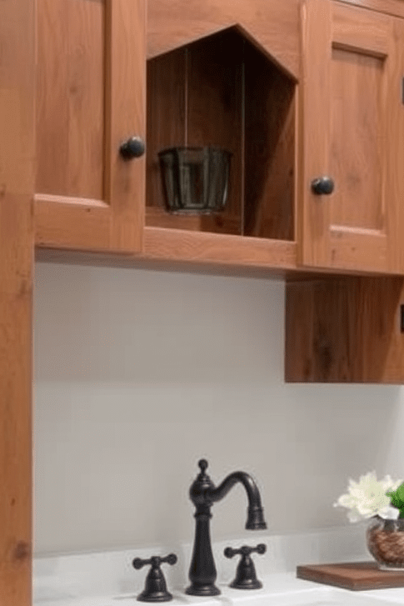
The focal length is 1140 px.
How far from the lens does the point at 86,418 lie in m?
2.12

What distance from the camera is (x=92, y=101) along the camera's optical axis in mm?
1836

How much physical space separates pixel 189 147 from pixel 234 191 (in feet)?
0.67

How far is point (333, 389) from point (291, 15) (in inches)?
32.2

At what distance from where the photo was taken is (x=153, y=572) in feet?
6.64

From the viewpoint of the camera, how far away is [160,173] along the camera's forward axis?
2120mm

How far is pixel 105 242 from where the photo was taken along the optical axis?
182 centimetres

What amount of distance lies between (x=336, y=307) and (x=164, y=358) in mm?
394

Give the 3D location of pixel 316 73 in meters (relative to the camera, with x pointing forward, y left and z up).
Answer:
(2.12, -0.21, 0.42)

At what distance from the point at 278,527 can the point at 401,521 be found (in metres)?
0.26

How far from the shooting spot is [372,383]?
2.31m

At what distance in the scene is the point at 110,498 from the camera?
2132 mm

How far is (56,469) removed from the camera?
6.80 ft

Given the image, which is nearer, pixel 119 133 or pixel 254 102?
pixel 119 133

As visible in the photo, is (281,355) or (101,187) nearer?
(101,187)

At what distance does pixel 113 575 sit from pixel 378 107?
1026 millimetres

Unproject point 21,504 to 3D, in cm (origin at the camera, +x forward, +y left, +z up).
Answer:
(157, 25, -28)

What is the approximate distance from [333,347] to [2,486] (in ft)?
3.26

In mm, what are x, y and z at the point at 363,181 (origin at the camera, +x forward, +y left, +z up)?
(2192, -307, 230)

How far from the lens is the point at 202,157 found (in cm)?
204

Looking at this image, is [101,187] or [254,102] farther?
[254,102]
